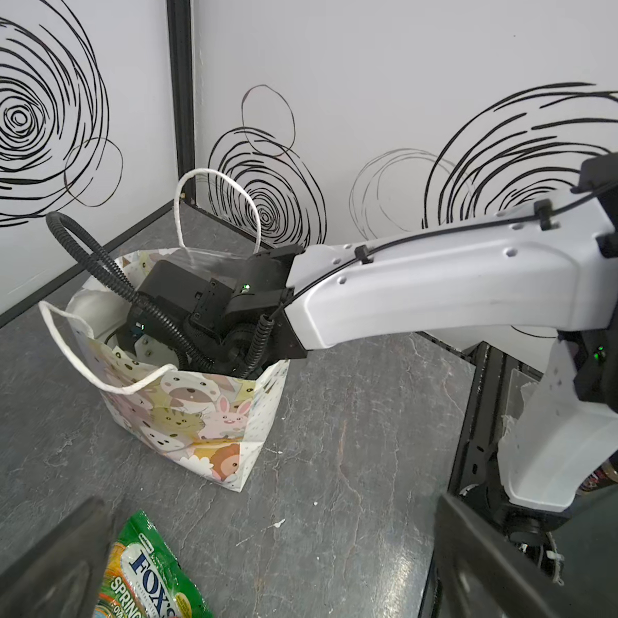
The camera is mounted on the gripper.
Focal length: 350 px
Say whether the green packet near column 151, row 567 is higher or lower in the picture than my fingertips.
Lower.
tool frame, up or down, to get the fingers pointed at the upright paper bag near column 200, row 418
Down.
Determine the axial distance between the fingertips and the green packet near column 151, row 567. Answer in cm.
15.4 cm.
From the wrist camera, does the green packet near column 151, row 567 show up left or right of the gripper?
Left.
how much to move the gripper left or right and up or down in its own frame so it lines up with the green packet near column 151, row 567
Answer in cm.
13.1 cm left / 31.0 cm down.
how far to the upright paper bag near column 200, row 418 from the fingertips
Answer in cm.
24.0 cm.
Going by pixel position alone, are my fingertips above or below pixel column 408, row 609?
Above.
